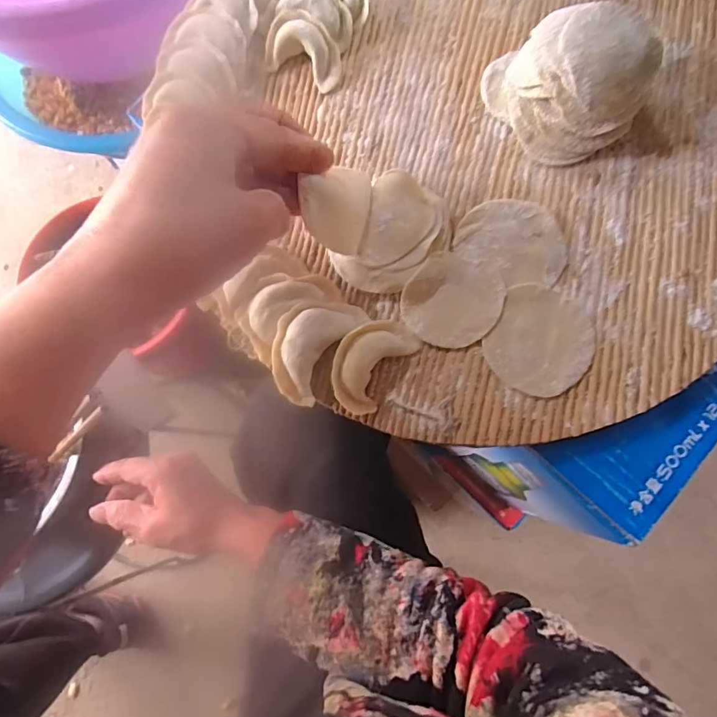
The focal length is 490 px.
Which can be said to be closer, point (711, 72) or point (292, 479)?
point (711, 72)

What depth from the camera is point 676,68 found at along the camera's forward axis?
0.307 metres

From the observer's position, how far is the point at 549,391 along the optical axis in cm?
27.1

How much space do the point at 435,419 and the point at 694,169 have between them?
220mm

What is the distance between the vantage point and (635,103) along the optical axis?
0.273 metres

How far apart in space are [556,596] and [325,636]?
2.366ft

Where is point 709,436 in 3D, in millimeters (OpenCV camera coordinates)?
(198, 44, 276)

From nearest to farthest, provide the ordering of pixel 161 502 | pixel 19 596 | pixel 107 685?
1. pixel 161 502
2. pixel 19 596
3. pixel 107 685

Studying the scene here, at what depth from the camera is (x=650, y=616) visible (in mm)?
887

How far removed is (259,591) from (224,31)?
1.238 feet

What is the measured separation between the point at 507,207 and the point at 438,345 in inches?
3.73

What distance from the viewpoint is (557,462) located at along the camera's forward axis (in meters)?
0.276

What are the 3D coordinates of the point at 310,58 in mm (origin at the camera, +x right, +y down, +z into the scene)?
(-30, -190, 308)

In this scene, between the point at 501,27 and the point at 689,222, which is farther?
the point at 501,27

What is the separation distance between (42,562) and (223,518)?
265 mm

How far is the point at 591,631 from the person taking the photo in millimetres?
880

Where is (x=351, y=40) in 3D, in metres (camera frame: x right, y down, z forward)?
(-0.004, -0.206, 0.316)

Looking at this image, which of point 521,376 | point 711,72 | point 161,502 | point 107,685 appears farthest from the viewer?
point 107,685

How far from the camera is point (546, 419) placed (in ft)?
0.885

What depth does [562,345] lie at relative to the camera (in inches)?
10.77

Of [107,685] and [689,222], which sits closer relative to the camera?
[689,222]

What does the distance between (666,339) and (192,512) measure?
350 mm

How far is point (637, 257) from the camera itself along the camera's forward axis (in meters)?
0.286
